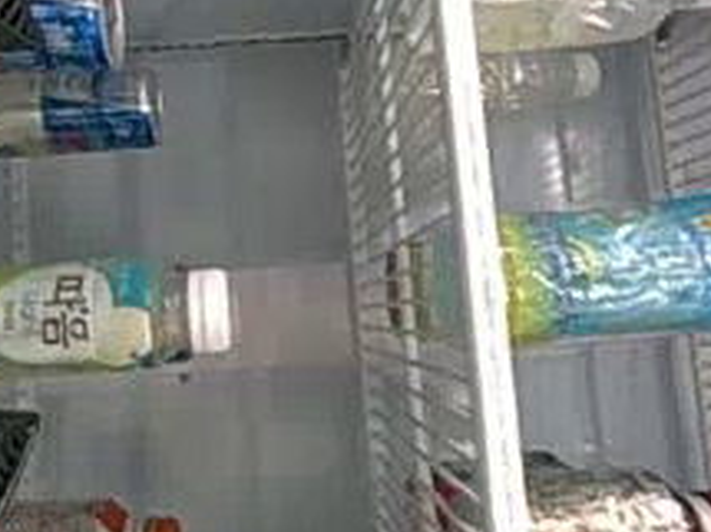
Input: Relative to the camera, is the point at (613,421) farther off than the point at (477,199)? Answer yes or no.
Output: Yes
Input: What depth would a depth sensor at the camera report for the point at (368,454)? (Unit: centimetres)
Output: About 61.4 cm
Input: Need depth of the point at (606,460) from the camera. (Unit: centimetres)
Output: About 65.0 cm
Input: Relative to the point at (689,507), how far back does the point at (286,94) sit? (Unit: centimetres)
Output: About 26.5 cm
